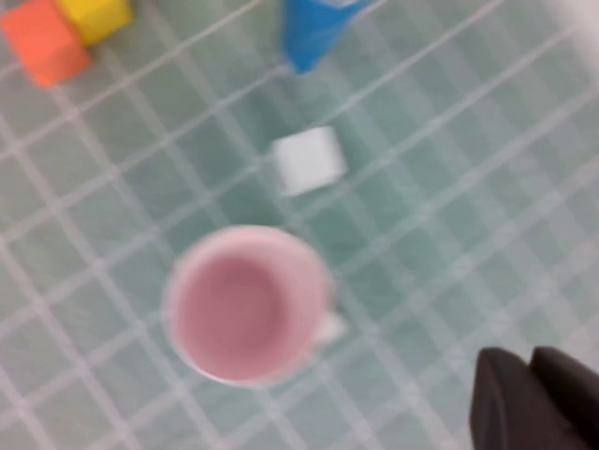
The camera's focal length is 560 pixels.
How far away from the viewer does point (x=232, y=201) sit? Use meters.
0.401 meters
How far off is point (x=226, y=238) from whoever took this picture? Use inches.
11.9 inches
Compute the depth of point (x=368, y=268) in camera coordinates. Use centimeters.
41.4 centimeters
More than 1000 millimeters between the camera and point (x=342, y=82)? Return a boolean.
false
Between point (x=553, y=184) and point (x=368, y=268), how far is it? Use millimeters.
169 millimeters
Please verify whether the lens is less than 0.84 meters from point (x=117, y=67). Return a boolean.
true
